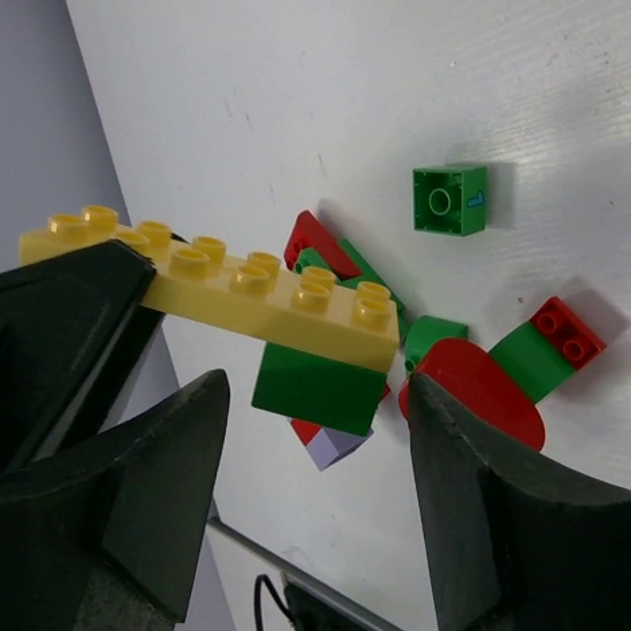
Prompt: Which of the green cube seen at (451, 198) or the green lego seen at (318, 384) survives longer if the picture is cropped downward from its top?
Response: The green lego

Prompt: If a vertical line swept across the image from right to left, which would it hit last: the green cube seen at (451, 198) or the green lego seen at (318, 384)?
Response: The green lego

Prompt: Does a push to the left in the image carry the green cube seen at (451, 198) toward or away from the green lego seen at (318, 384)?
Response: Toward

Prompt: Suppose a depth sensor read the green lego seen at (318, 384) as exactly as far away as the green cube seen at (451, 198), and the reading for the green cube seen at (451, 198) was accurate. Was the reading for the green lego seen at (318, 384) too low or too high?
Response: Too high

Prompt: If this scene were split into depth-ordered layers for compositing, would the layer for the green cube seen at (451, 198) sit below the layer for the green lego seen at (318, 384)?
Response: Yes

